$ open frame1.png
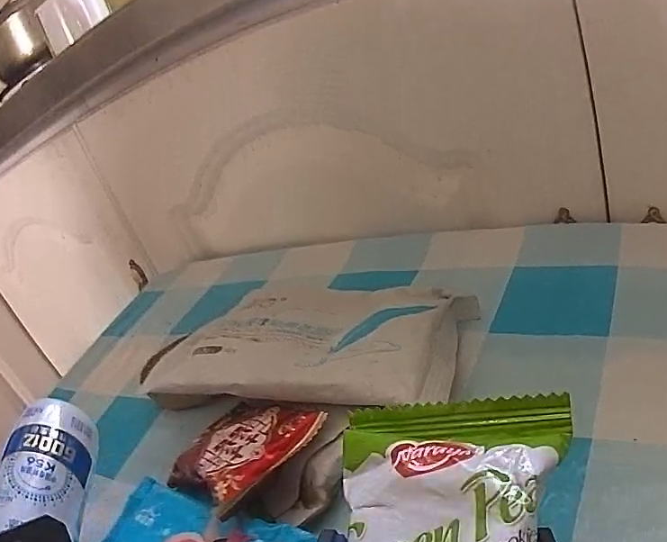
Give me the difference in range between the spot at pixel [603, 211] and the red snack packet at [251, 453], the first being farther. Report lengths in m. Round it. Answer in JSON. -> {"estimate_m": 0.10}
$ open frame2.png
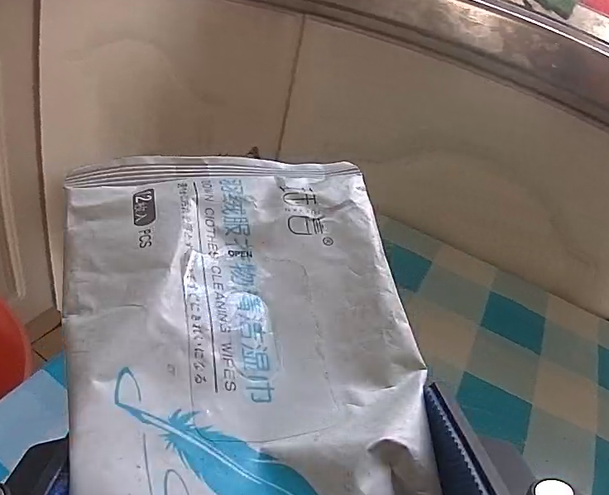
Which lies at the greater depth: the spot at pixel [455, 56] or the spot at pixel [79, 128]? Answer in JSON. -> {"estimate": "spot at pixel [79, 128]"}
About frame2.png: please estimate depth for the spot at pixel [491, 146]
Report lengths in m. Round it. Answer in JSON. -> {"estimate_m": 0.42}
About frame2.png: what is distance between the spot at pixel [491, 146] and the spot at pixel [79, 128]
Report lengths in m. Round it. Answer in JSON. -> {"estimate_m": 0.54}
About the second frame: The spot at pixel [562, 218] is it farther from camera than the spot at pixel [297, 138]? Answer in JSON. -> {"estimate": false}
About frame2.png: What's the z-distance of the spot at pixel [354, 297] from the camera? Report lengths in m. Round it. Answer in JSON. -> {"estimate_m": 0.13}
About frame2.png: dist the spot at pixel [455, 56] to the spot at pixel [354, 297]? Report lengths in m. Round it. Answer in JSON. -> {"estimate_m": 0.34}
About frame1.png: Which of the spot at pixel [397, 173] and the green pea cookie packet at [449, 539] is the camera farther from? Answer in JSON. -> {"estimate": "spot at pixel [397, 173]"}
